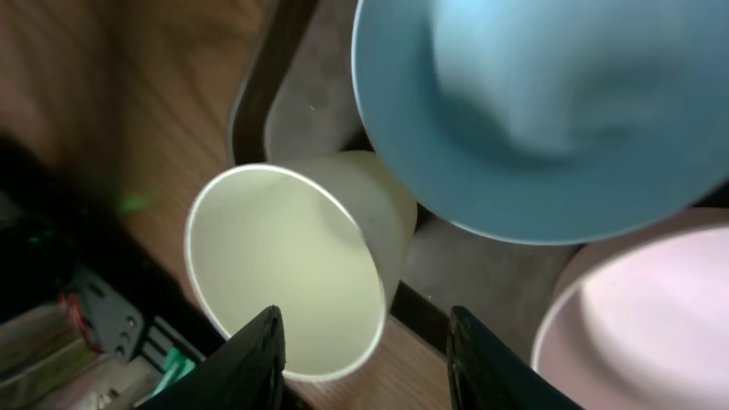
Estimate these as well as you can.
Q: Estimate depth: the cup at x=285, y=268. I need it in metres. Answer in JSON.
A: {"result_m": 0.167}
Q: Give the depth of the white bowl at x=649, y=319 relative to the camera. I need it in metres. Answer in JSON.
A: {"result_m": 0.160}
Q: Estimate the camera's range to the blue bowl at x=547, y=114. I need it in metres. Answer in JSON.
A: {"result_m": 0.150}
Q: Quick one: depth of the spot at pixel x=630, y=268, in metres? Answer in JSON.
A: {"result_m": 0.154}
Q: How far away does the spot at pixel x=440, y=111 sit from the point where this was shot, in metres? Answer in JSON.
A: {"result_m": 0.161}
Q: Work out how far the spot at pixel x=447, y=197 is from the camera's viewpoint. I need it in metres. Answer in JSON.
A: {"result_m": 0.143}
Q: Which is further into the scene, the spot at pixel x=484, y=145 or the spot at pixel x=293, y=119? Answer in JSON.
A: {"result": "spot at pixel x=293, y=119"}
